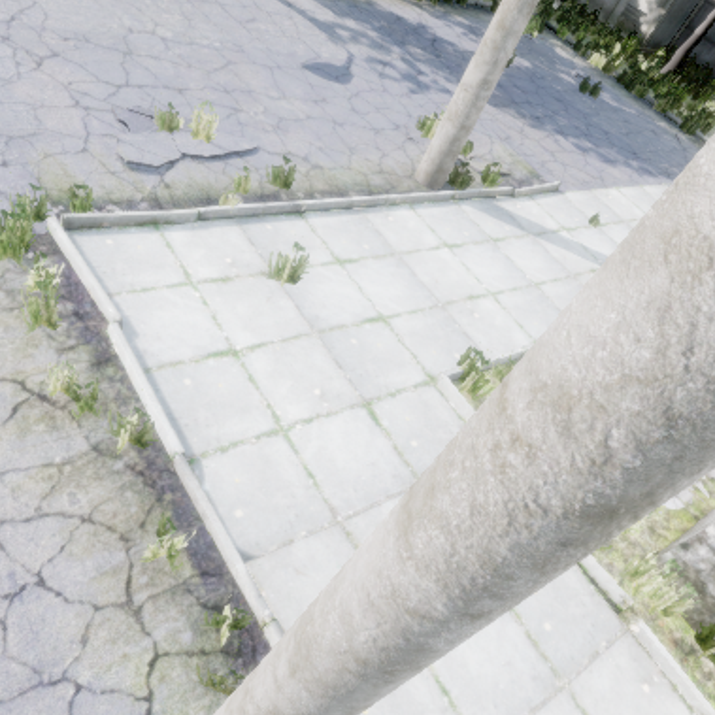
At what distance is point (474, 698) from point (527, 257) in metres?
6.72

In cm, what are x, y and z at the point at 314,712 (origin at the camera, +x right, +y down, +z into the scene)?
(-16, 129, 213)

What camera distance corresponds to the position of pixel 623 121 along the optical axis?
16.5 metres

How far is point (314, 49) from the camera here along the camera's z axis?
12097mm

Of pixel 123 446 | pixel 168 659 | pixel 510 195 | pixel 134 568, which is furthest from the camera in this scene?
pixel 510 195

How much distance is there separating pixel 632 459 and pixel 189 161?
789 cm

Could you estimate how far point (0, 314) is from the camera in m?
5.26

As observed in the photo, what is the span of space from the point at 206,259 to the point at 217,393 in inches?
75.3

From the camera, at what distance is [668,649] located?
550 cm

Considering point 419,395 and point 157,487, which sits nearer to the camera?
point 157,487

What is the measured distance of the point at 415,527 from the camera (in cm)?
146

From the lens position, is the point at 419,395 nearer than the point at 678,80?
Yes

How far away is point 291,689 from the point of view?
214 cm

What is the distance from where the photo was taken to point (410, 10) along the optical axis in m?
16.4

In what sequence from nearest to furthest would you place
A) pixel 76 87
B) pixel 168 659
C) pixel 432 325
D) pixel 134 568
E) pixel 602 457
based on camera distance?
pixel 602 457
pixel 168 659
pixel 134 568
pixel 432 325
pixel 76 87

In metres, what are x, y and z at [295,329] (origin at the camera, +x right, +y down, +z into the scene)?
(-0.69, -0.29, 6.53)

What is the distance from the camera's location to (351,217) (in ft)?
27.7

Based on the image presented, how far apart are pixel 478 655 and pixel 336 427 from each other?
2.31 m

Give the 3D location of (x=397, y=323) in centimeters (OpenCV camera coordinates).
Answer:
(46, -39, 725)

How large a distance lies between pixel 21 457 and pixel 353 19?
1314cm

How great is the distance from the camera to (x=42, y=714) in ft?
11.3

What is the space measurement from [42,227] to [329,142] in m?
4.97

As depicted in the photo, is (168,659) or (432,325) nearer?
(168,659)
